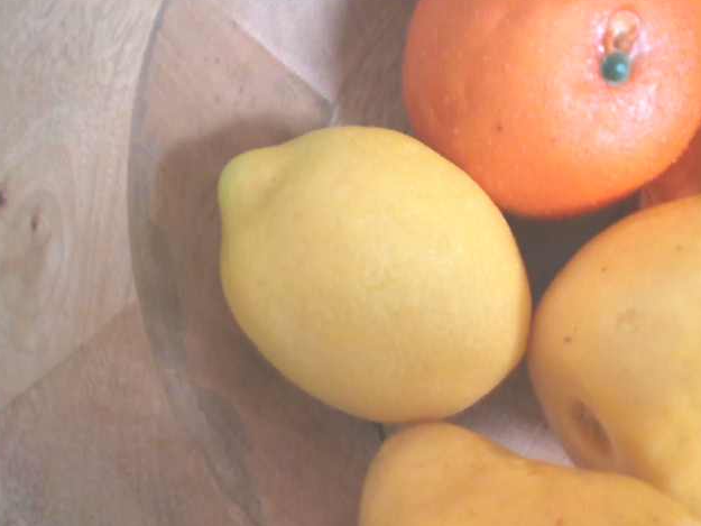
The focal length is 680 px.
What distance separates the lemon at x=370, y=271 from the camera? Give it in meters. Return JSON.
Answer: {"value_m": 0.149}
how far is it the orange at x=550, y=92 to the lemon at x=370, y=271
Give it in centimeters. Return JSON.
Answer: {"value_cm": 5.7}
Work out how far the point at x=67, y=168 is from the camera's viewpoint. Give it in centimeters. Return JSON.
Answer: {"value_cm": 16.5}
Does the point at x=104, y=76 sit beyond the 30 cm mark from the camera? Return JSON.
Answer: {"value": false}
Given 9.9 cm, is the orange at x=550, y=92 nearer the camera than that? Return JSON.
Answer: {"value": false}
